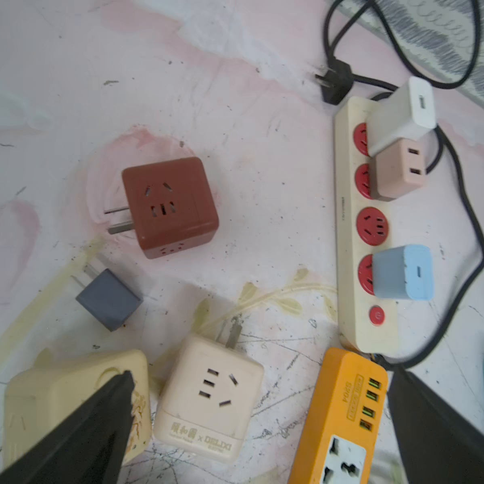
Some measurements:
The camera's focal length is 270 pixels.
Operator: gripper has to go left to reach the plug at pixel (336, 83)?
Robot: no
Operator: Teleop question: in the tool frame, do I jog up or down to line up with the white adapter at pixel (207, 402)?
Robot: Down.
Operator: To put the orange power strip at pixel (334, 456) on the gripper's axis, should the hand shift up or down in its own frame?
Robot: Down.
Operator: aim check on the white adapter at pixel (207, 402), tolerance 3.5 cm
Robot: no
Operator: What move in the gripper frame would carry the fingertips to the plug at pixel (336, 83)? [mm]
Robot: 83 mm to the right / 93 mm up / 280 mm forward.
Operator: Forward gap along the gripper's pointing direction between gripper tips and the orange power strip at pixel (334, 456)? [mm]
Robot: 54 mm.
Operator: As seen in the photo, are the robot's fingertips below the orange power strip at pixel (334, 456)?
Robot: No.
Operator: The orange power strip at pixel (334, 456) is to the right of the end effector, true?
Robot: yes
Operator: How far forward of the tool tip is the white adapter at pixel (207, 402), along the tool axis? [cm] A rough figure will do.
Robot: Approximately 4 cm.
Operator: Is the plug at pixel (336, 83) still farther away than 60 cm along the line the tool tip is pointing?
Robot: no
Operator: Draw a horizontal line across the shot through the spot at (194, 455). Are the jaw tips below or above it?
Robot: Above.
